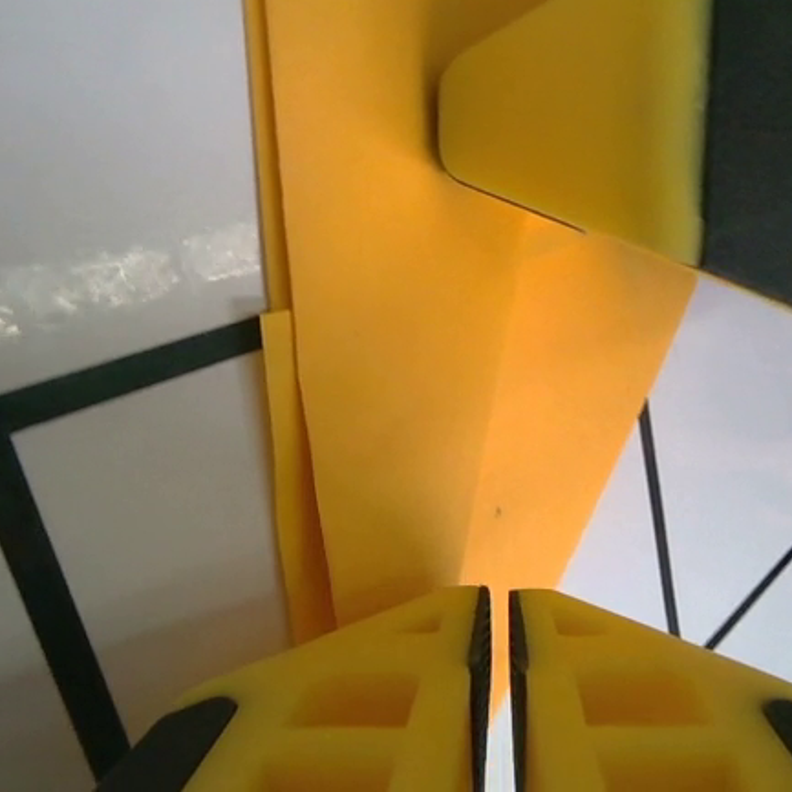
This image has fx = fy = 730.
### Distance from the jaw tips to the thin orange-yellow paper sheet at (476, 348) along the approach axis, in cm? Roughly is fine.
3cm

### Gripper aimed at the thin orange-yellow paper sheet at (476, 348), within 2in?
Yep

